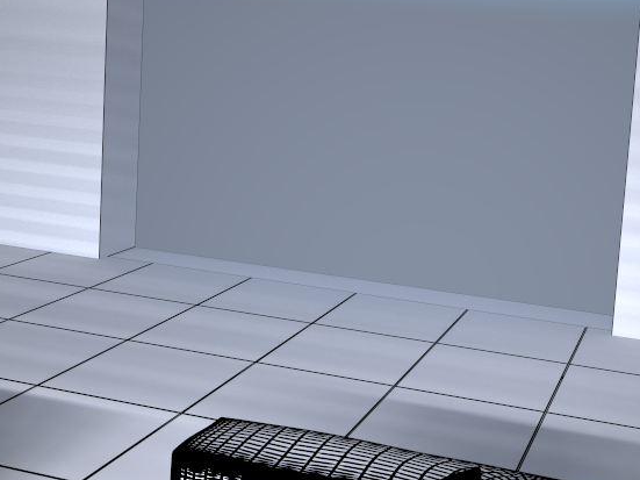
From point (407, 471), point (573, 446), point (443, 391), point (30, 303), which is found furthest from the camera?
point (30, 303)

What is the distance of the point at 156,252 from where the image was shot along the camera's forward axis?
6115mm

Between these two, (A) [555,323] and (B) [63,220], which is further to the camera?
(B) [63,220]

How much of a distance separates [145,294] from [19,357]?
102 centimetres

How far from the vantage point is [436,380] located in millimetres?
4202

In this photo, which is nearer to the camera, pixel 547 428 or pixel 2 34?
pixel 547 428

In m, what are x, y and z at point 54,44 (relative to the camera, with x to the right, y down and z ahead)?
(-1.47, -1.09, 5.76)

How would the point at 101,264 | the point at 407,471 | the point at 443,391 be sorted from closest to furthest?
1. the point at 407,471
2. the point at 443,391
3. the point at 101,264

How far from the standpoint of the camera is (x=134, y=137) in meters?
6.04

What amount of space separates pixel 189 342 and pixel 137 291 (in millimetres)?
845

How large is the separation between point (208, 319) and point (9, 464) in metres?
1.63

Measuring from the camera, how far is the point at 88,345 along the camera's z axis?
4.46m

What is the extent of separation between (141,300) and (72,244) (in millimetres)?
993

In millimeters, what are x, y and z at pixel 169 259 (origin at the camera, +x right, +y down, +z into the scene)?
(-850, 104, 5966)

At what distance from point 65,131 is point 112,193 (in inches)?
16.8

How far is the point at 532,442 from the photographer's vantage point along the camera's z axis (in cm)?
363

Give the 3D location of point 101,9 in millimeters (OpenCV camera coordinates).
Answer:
(-1185, -1253, 5608)

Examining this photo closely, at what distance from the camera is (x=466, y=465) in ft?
6.97

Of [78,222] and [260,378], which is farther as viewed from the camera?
[78,222]

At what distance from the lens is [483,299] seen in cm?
543

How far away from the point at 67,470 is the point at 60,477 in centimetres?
5

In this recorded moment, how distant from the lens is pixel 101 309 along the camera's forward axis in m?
4.97

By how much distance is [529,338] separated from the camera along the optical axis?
478cm
